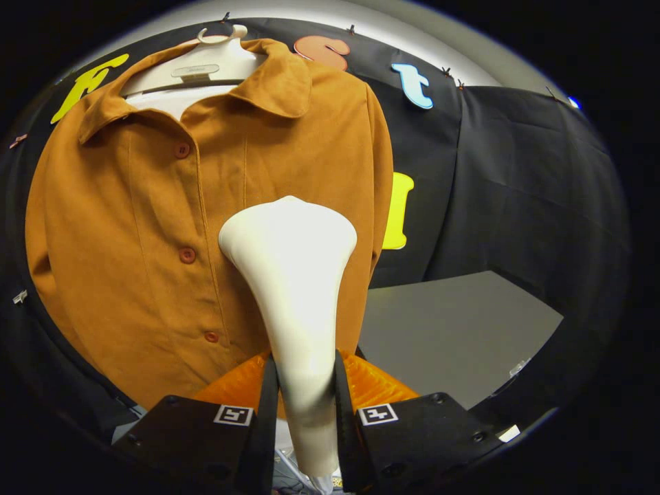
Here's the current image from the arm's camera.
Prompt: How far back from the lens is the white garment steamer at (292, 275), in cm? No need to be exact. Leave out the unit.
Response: 12

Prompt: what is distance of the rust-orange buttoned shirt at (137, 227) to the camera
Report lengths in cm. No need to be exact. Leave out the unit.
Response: 13

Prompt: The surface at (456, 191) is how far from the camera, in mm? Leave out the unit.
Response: 866

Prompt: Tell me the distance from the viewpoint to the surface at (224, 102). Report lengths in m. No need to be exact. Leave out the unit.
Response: 0.13

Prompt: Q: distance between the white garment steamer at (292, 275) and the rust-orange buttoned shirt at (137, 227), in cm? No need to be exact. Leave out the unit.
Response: 14

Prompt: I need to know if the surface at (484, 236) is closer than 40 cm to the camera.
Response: No.

